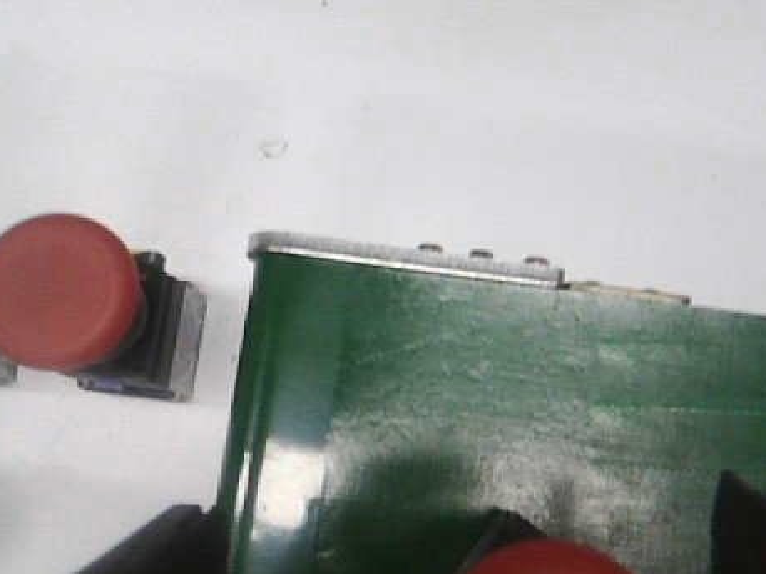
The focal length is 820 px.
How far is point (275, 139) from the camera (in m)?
0.28
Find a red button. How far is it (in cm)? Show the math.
Location: (56, 285)
Opposite edges: (12, 359), (101, 225)
Size in pixels = sqrt((101 - 12)^2 + (359 - 225)^2) = 161 px
Actual size ≈ 3.8 cm
Depth = focal length * actual size / size in pixels = 820 * 3.8 / 161 = 19.4 cm
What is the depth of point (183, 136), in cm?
28.3
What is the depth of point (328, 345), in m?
0.20
